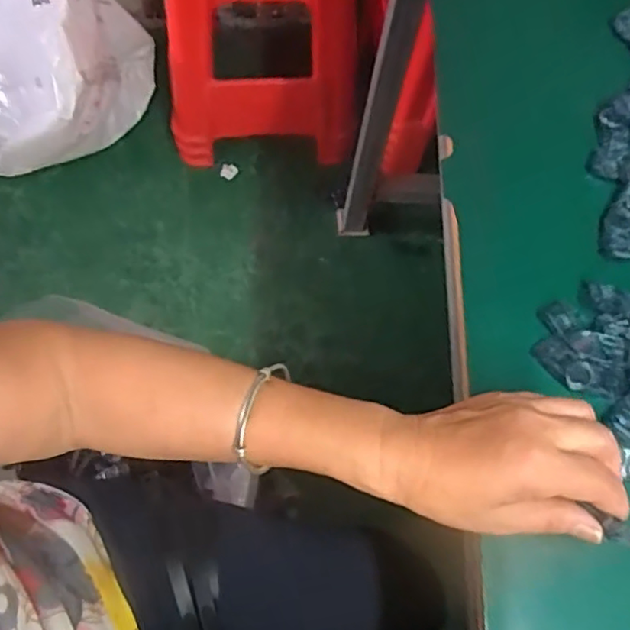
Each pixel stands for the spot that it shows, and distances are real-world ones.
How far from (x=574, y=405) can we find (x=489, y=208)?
2.505 ft

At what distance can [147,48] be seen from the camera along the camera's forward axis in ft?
4.44

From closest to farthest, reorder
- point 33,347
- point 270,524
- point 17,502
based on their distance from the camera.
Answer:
point 33,347 → point 17,502 → point 270,524

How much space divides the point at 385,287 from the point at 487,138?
367mm

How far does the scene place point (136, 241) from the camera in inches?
49.56

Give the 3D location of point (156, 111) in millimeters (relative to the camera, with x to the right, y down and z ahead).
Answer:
(-342, -430, 1326)

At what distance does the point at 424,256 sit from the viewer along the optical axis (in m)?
1.26

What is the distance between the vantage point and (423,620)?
50.8 centimetres

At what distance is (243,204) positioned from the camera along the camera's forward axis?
127.2cm

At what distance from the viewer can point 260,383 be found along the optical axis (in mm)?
342

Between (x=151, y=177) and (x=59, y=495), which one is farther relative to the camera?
(x=151, y=177)

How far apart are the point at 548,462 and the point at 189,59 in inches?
38.56

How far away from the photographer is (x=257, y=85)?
3.743 feet

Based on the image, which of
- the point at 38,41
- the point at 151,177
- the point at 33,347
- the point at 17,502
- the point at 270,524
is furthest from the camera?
the point at 151,177

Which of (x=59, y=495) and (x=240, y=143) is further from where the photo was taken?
(x=240, y=143)

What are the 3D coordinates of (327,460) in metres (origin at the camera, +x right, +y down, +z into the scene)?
(0.006, 0.080, 0.329)

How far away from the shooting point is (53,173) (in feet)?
4.23

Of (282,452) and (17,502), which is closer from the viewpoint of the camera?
(282,452)

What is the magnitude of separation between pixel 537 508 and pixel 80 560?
12.15 inches

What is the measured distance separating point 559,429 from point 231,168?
1104 millimetres

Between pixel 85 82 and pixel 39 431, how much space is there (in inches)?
35.85

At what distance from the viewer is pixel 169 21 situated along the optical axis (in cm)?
103.9

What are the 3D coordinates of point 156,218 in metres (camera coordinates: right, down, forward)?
(-0.336, -0.199, 1.284)
